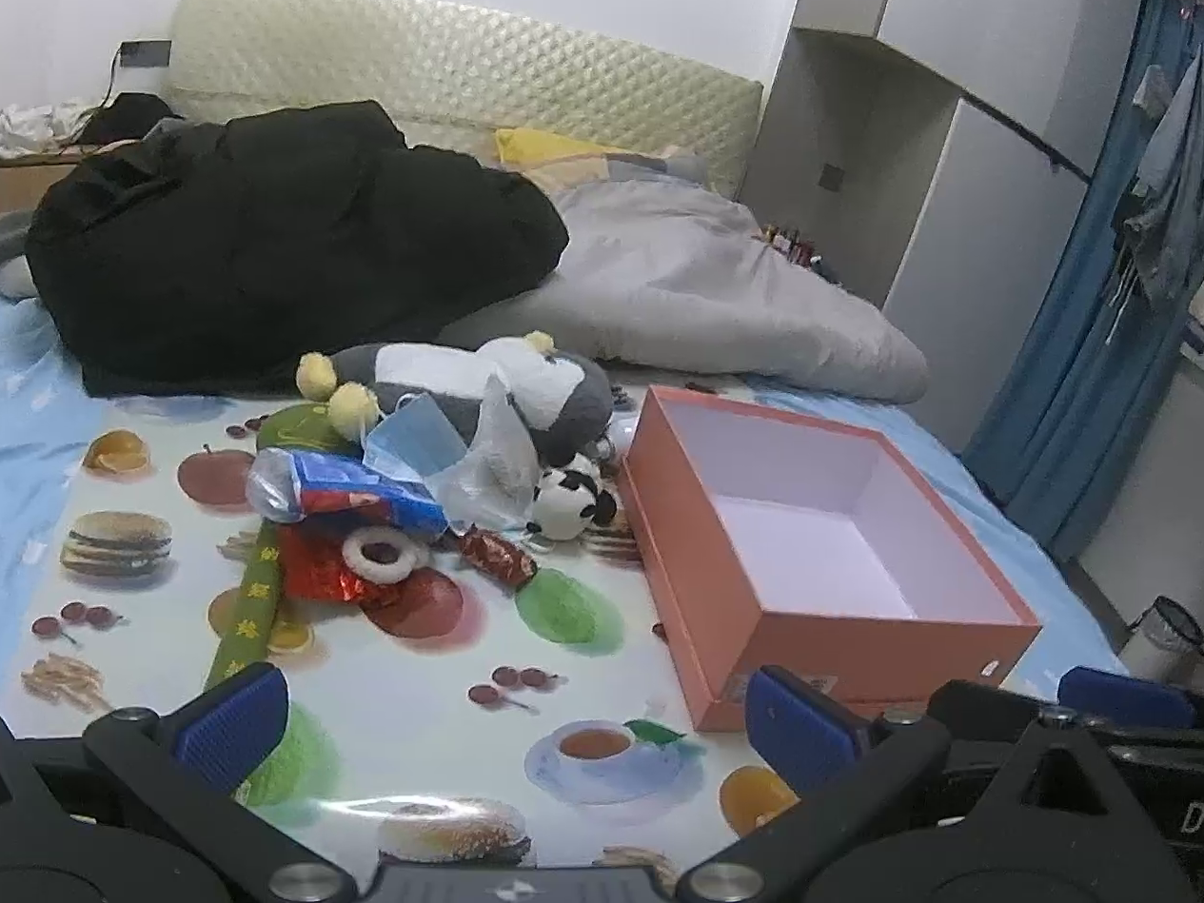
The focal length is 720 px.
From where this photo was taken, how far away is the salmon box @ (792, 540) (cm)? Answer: 74.2 cm
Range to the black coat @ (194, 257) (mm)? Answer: 687 mm
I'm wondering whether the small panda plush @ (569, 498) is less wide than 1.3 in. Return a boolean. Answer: false
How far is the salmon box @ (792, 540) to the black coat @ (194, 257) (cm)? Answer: 72.4 cm
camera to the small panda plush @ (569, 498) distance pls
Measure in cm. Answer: 62.7 cm
